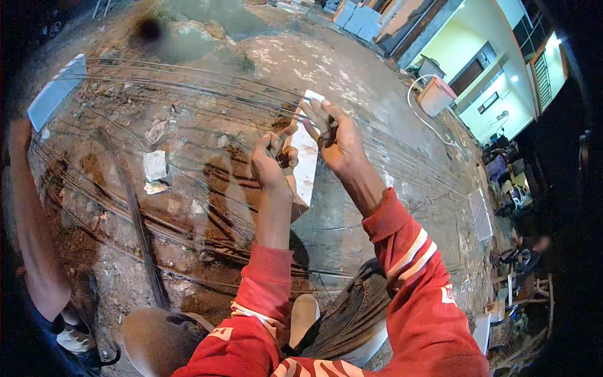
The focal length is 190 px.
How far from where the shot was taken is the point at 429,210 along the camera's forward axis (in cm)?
115.4

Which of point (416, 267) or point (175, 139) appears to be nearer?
point (416, 267)

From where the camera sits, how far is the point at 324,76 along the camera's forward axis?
1551 millimetres

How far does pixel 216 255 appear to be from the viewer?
1.862ft

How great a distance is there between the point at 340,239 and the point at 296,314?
1.191ft

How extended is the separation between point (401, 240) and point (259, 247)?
23.2cm

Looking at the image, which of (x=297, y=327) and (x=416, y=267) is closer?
(x=416, y=267)

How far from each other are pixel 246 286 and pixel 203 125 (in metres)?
0.746

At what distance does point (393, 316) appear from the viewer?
24.5 cm

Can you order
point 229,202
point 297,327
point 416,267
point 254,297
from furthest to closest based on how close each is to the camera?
point 229,202 → point 297,327 → point 254,297 → point 416,267

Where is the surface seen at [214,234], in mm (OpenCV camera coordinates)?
(-288, 184, 603)

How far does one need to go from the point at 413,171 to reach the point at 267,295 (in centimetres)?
143.9

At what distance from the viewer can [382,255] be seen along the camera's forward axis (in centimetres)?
28.3

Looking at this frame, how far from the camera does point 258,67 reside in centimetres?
121.0

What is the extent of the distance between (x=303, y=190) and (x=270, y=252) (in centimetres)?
28.9

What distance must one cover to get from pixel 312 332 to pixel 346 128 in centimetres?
50.0

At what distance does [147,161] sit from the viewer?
22.42 inches

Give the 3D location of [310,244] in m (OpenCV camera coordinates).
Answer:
(0.050, 0.248, 0.717)

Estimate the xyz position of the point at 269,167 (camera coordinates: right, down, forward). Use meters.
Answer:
(-0.044, -0.021, 0.299)

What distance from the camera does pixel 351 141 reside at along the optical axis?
0.290 meters

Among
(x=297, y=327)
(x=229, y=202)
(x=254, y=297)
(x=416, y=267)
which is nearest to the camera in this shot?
(x=416, y=267)

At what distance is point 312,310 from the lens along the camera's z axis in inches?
21.58
